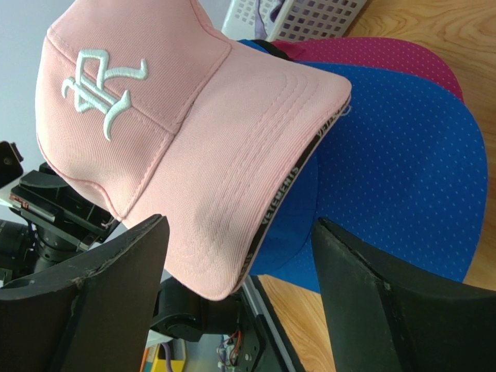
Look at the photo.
If the camera image is displayed rotated a half-turn, which side, left or right, would the white embroidered monogram near x=91, y=97 be on relative to the blue hat near x=392, y=179?
Answer: right
Is 'go right' good advice for getting the gripper to the blue hat near x=392, y=179, judging by the camera view?
Answer: yes
